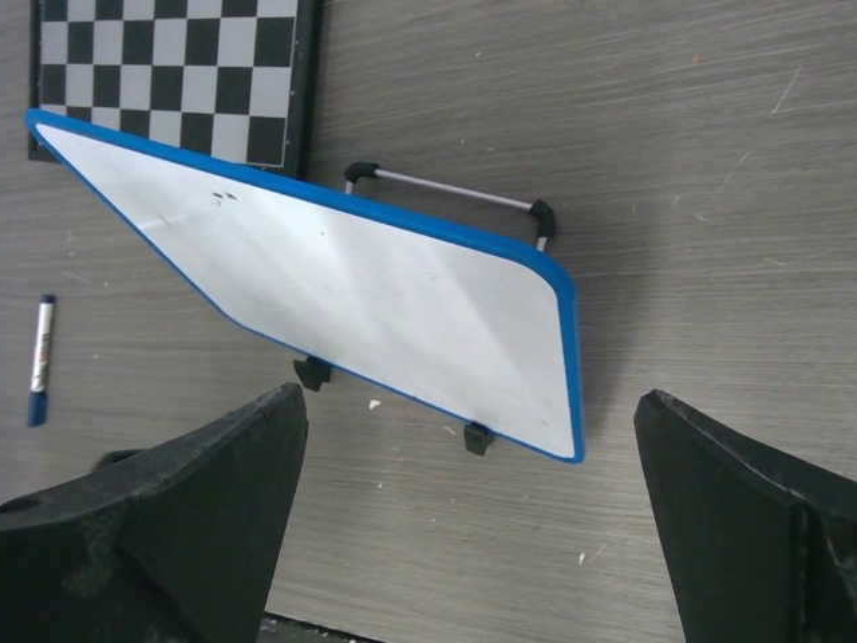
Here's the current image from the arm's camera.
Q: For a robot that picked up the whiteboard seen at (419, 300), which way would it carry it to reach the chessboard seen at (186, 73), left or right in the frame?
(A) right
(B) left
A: B
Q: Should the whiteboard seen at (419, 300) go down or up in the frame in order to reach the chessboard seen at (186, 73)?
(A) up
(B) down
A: A
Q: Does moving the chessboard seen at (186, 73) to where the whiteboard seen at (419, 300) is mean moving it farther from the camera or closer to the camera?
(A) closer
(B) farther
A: A
